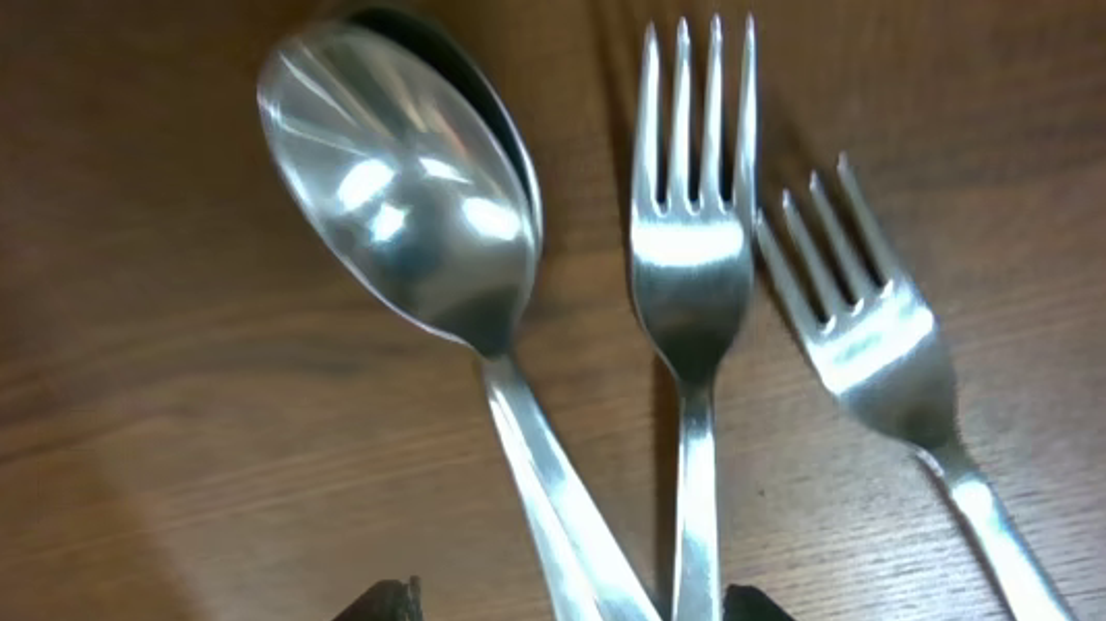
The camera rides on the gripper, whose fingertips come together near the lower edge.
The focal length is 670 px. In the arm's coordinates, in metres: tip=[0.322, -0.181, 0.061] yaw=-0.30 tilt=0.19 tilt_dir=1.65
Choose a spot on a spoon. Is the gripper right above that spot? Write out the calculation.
Spoon: pixel (413, 187)
Going straight down, the gripper lands at: (582, 442)
Gap right in the image ≈ -0.033 m
Gap up in the image ≈ 0.059 m
Image right, in the arm's axes = (cos(yaw), sin(yaw)) = (cos(-0.30), sin(-0.30)) = (0.955, -0.296)
Image up, in the arm's axes = (-sin(yaw), cos(yaw)) = (0.296, 0.955)
Move = gap right × image right + gap up × image up = -0.033 × (0.955, -0.296) + 0.059 × (0.296, 0.955) = (-0.014, 0.066) m
New position = tip + move = (0.322, -0.181) + (-0.014, 0.066) = (0.308, -0.115) m
Length of the move = √((-0.014)² + 0.066²) = 0.067 m
Lined up (within 0.02 m)? 0.067 ≥ 0.02, so no
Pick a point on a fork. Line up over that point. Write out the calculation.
Fork: pixel (868, 332)
Going straight down, the gripper lands at: (582, 442)
Gap right in the image ≈ 0.062 m
Gap up in the image ≈ 0.029 m
Image right, in the arm's axes = (cos(yaw), sin(yaw)) = (cos(-0.30), sin(-0.30)) = (0.955, -0.296)
Image up, in the arm's axes = (-sin(yaw), cos(yaw)) = (0.296, 0.955)
Move = gap right × image right + gap up × image up = 0.062 × (0.955, -0.296) + 0.029 × (0.296, 0.955) = (0.068, 0.009) m
New position = tip + move = (0.322, -0.181) + (0.068, 0.009) = (0.390, -0.172) m
Length of the move = √(0.068² + 0.009²) = 0.069 m
Lined up before the move (within 0.02 m)? 0.069 ≥ 0.02, so no
